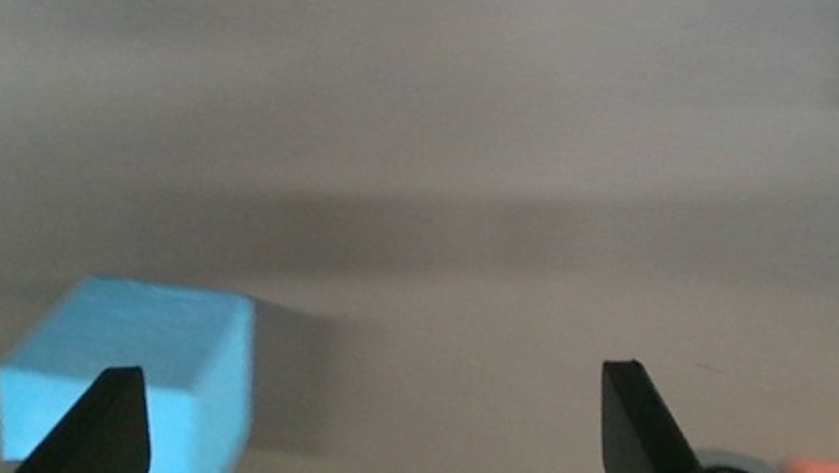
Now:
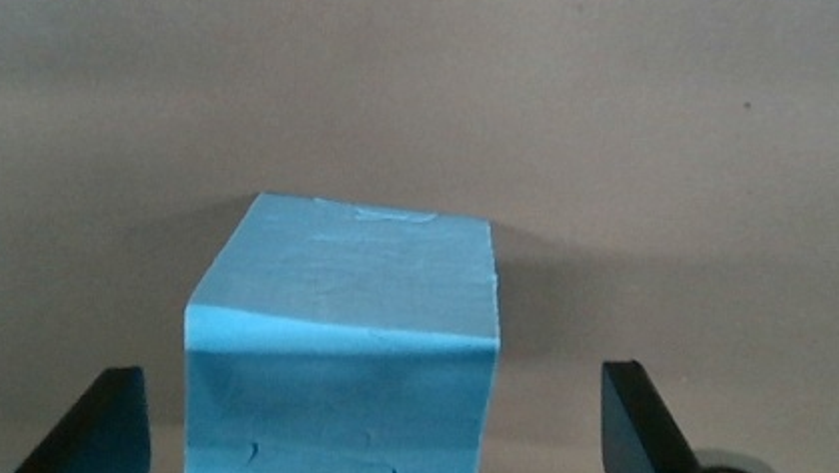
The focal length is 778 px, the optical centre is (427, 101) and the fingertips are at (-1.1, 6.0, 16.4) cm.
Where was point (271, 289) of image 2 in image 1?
[63, 358]
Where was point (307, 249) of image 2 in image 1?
[100, 324]
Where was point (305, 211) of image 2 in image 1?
[117, 291]
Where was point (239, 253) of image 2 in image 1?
[51, 329]
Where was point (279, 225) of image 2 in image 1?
[91, 304]
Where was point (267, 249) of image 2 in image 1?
[71, 325]
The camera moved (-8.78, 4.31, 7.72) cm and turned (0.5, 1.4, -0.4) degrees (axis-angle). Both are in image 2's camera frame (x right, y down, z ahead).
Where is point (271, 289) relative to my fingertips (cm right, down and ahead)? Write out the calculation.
Same point in image 1: (63, 358)
Lens distortion: small
With the camera's turn undone = (63, 358) rotated by (-0.5, -1.4, 0.4) degrees = (37, 366)
Disparity in x = 37 - 271 = -234 px
Pixels from centre = 37 - 427 = -390 px
Depth = (focal length × move right - pixels from centre × move ahead) / disparity = (778 × (-8.78) - (-390) × 7.72) / (-234) = (-6830.84 - (-3010.8)) / (-234) = -3820.04 / (-234) = 16.3 cm
Right of the camera = (x - centre x) × depth / focal length = (271 - 427) × 16.3 / 778 = -3.3 cm
Down from the camera = (y - centre y) × depth / focal length = (289 - 101) × 16.3 / 778 = 3.9 cm
Offset = (right, down, depth) - fingertips = (-3.3, 3.9, 16.3) - (-1.1, 6.0, 16.4) = (-2.2, -2.1, -0.1) cm
Between the fingers? no
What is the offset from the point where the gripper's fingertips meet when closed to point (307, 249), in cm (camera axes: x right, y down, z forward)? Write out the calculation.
Same point in image 1: (100, 324)
Lens distortion: small
With the camera's turn undone = (100, 324) rotated by (-0.5, -1.4, 0.4) degrees = (75, 331)
Disparity in x = 75 - 307 = -232 px
Pixels from centre = 75 - 427 = -352 px
Depth = (focal length × move right - pixels from centre × move ahead) / disparity = (778 × (-8.78) - (-352) × 7.72) / (-232) = (-6830.84 - (-2717.44)) / (-232) = -4113.4 / (-232) = 17.7 cm
Right of the camera = (x - centre x) × depth / focal length = (307 - 427) × 17.7 / 778 = -2.7 cm
Down from the camera = (y - centre y) × depth / focal length = (249 - 101) × 17.7 / 778 = 3.4 cm
Offset = (right, down, depth) - fingertips = (-2.7, 3.4, 17.7) - (-1.1, 6.0, 16.4) = (-1.6, -2.6, 1.3) cm
Between the fingers? no
